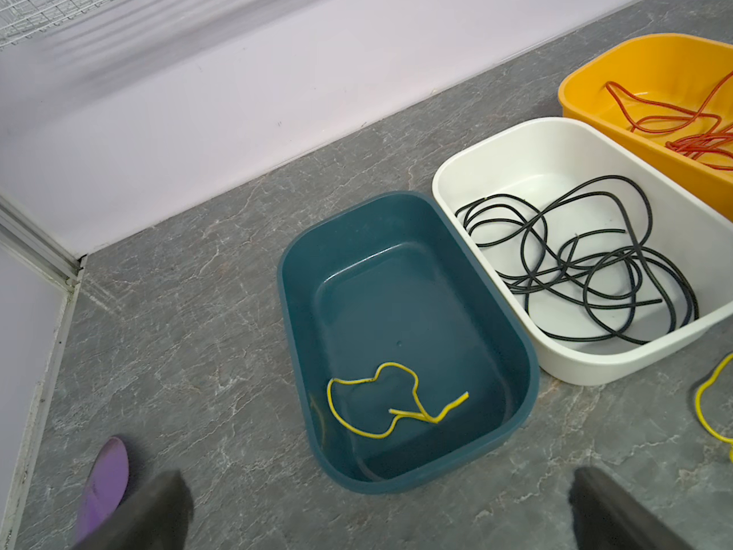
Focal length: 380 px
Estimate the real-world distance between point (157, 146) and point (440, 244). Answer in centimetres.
Approx. 44.7 centimetres.
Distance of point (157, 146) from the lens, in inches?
Approx. 22.3 inches.
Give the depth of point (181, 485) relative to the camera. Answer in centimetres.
Approx. 9.4 centimetres.
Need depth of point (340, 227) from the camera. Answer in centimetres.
Approx. 40.1 centimetres.
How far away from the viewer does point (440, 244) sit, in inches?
Approx. 14.8 inches.
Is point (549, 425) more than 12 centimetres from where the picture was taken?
Yes.
